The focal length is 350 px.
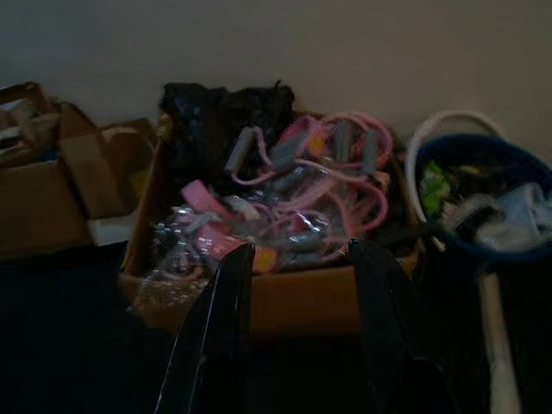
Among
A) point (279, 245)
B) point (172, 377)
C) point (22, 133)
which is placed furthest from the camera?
point (22, 133)

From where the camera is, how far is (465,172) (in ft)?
2.42

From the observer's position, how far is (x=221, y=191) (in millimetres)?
705

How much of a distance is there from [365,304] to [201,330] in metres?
0.04

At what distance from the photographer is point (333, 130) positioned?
702mm

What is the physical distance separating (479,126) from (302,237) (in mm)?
491

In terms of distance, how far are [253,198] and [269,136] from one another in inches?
5.44

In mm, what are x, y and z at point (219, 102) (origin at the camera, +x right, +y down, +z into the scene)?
(-124, -220, 763)

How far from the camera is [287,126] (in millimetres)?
779

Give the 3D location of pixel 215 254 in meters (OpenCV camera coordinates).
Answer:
(-0.096, 0.078, 0.552)

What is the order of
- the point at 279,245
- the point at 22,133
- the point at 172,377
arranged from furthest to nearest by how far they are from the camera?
the point at 22,133 > the point at 279,245 > the point at 172,377

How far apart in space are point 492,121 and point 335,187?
15.93 inches

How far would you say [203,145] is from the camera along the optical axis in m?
0.71

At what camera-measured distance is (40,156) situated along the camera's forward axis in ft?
2.86

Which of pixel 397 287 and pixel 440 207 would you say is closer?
pixel 397 287

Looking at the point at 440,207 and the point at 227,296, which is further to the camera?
the point at 440,207

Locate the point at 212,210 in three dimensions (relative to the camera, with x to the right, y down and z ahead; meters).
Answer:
(-0.115, 0.011, 0.635)

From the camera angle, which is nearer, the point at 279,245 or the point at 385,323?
the point at 385,323

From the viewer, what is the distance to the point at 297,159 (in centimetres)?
64.1

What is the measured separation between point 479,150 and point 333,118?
0.34m

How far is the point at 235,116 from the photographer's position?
755 millimetres

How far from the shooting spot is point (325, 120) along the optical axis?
714 millimetres

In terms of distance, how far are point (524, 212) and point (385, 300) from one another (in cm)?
77.4
